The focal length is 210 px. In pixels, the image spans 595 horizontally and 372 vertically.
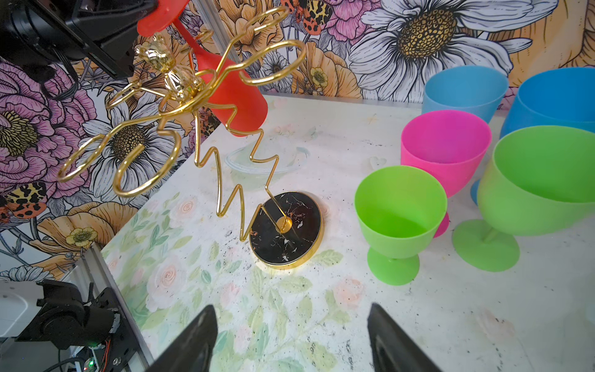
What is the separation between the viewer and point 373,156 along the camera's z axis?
45.8 centimetres

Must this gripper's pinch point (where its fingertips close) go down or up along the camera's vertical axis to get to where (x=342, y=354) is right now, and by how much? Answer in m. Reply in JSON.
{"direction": "down", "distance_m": 0.156}

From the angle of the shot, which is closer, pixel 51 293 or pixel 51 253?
pixel 51 293

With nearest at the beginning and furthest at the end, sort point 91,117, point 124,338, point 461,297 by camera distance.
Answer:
point 461,297 < point 124,338 < point 91,117

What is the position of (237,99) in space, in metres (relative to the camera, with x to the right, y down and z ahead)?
(-0.082, -0.137, 0.314)

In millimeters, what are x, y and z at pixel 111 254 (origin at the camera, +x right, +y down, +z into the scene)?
(-502, 149, 581)

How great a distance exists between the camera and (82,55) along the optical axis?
24.6 cm

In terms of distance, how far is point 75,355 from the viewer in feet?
1.322

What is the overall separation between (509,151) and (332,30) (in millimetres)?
469

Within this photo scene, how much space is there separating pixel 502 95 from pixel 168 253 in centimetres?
64.6

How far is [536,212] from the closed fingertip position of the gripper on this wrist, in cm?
23.2

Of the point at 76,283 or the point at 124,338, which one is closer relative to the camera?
the point at 124,338

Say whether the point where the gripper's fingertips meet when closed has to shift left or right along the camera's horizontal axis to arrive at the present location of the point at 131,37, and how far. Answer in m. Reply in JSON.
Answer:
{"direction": "left", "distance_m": 0.185}

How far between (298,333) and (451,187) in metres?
0.284

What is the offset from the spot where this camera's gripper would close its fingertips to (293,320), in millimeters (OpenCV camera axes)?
(5, 136, 243)

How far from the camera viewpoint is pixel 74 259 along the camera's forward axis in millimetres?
608

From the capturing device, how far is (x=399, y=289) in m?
0.311

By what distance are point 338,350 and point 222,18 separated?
90.2 cm

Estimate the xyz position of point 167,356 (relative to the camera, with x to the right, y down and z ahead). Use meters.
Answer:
(-0.039, 0.047, 0.066)

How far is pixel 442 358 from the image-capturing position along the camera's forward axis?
25.7 centimetres

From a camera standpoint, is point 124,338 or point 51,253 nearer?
point 124,338

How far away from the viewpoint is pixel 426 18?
397 millimetres

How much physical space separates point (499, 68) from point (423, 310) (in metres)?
0.436

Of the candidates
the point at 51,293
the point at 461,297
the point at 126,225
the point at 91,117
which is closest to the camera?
the point at 461,297

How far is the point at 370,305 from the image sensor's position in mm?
313

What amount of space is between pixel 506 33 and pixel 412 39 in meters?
0.146

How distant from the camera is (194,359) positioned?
2.84 inches
